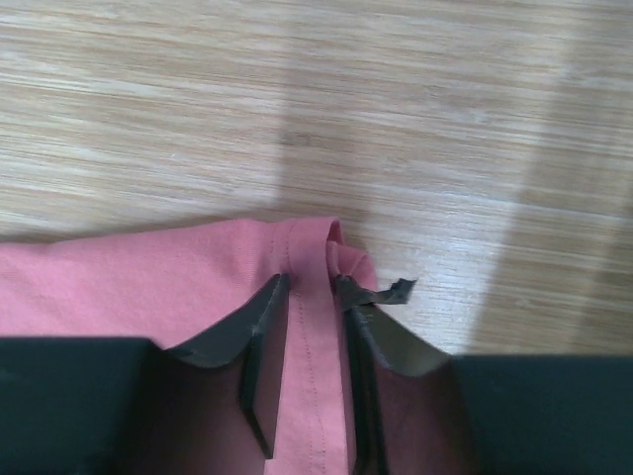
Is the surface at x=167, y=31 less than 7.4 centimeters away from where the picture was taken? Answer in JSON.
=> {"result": false}
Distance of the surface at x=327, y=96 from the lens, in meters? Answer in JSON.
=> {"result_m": 0.149}
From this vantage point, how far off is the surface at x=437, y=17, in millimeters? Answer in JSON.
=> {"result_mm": 138}
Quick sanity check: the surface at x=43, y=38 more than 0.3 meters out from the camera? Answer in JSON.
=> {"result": false}
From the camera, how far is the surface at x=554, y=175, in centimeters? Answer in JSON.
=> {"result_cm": 14.8}
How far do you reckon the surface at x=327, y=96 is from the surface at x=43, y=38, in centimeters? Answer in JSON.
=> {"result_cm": 11.7}
